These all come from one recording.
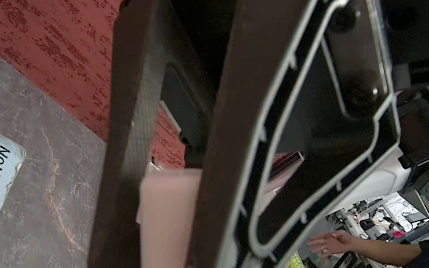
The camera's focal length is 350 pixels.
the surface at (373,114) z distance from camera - 10.0 cm
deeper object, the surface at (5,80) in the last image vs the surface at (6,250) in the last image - the surface at (5,80) in the last image
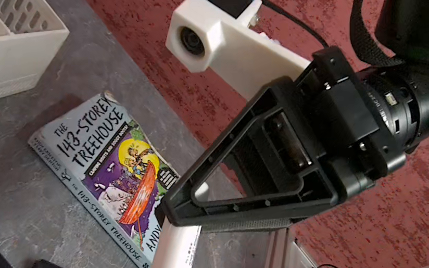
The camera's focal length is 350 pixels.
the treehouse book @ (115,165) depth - 41.5 cm
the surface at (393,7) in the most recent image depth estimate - 21.5 cm
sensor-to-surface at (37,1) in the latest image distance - 38.5 cm
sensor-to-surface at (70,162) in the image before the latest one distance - 48.0 cm
